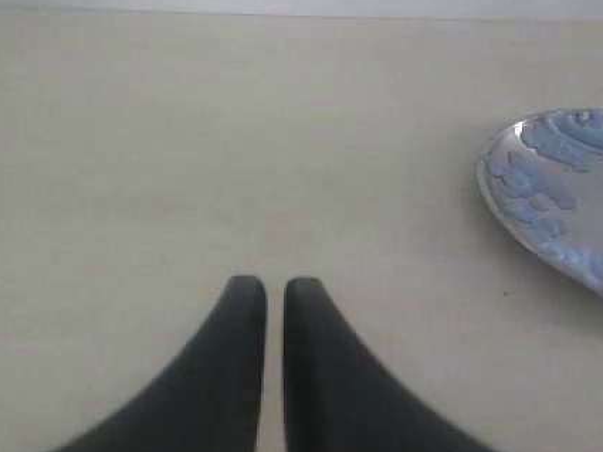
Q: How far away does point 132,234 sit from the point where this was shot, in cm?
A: Depth: 39.9 cm.
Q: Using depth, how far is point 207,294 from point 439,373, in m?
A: Roughly 0.121 m in a straight line.
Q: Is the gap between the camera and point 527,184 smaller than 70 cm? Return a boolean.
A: true
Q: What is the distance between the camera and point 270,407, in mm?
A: That's 312 mm.
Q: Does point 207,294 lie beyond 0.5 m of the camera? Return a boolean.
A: false
